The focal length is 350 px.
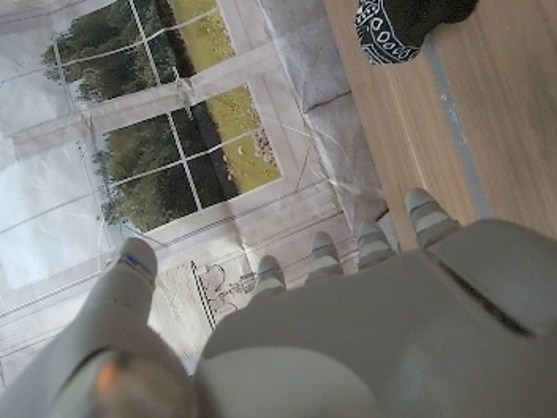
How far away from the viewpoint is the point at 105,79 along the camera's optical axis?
51.7cm

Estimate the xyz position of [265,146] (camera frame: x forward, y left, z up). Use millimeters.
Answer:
(519, 21, 86)

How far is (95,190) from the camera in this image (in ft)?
1.597

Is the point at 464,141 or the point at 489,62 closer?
the point at 489,62

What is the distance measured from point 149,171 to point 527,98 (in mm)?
447

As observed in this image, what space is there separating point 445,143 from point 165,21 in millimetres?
456

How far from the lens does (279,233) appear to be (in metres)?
0.507

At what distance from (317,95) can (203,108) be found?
0.173m

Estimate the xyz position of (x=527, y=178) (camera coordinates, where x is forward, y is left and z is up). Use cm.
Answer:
(20.5, -14.2, 1.7)

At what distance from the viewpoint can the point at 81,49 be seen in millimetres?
524

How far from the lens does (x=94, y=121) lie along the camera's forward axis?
0.501 meters

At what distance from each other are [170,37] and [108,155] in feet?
0.641

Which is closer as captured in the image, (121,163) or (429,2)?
(429,2)

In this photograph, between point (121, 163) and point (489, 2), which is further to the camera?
point (121, 163)

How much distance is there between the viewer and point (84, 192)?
48.5cm

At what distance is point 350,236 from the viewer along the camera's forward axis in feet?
1.711

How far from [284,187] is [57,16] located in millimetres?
437

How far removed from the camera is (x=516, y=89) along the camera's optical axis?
190 millimetres

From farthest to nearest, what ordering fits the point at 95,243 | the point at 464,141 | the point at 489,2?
the point at 95,243 > the point at 464,141 > the point at 489,2

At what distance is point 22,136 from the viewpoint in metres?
0.486

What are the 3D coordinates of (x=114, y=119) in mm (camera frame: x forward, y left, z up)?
(507, 241, 122)

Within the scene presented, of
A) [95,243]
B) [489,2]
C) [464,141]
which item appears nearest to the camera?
[489,2]

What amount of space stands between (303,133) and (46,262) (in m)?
0.399
